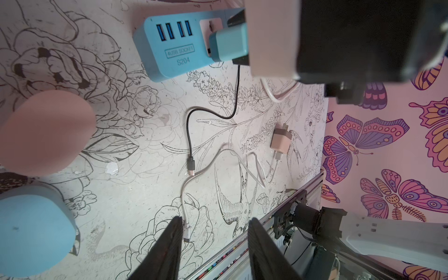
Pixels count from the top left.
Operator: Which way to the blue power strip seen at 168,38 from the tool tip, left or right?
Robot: left
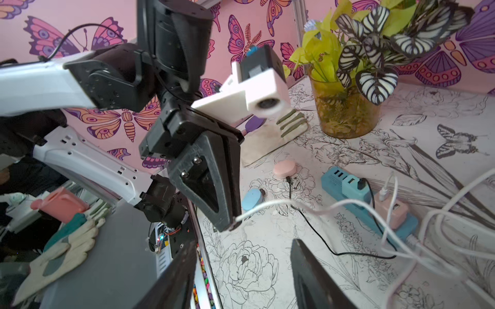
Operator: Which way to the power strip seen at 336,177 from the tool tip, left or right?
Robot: right
